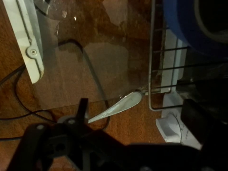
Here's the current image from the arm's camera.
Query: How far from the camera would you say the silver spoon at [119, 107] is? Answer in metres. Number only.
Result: 0.270
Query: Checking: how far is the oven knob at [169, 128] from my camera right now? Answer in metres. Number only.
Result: 0.255
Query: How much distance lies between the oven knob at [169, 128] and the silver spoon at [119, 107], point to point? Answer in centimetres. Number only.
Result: 7.7
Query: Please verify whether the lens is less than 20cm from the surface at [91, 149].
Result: yep
